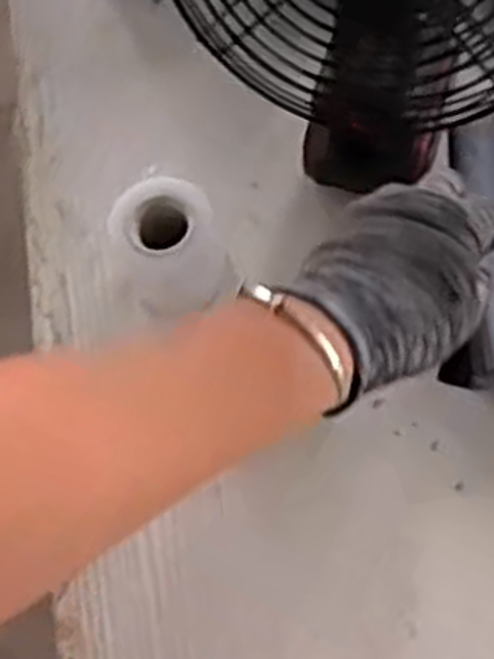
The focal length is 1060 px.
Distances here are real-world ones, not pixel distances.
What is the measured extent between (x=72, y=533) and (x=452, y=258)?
20.2cm

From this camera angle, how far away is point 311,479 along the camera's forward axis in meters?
0.587

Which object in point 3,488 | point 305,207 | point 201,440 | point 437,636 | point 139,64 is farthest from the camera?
point 139,64

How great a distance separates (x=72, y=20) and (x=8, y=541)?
0.439m

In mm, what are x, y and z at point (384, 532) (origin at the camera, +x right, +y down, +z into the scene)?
(72, 104, 570)

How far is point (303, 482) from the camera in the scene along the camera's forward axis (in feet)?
1.927

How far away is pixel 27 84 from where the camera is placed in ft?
2.361

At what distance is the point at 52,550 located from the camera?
0.405 meters

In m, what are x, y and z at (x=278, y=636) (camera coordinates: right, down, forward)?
(0.017, 0.153, 0.567)

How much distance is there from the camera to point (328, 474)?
1.919 ft

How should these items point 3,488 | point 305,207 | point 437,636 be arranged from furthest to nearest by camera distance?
1. point 305,207
2. point 437,636
3. point 3,488

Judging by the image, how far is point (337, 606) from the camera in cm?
56.5

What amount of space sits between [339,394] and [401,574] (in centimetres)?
14.6

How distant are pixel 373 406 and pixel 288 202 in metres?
0.139

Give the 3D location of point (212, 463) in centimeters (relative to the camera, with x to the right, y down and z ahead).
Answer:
(-1.3, 5.3, 44.0)

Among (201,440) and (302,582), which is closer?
(201,440)

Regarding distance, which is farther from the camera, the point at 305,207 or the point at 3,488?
the point at 305,207

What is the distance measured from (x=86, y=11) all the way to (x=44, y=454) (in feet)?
1.382

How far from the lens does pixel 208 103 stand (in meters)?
0.673

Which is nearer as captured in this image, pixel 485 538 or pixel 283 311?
pixel 283 311

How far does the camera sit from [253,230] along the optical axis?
2.151 feet

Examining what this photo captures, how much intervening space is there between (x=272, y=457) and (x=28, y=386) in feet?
0.747

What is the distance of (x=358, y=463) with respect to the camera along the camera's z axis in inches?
22.97
